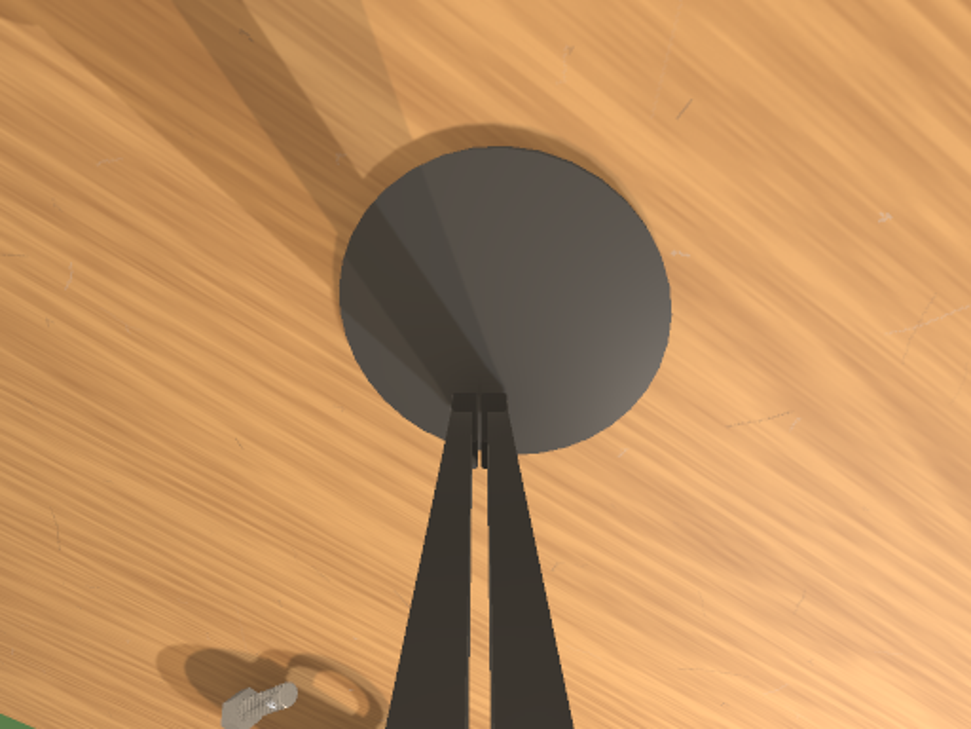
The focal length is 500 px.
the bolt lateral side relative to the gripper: left
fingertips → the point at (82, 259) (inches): 5
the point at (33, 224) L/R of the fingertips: left
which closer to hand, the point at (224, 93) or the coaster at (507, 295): coaster
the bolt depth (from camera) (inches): 11
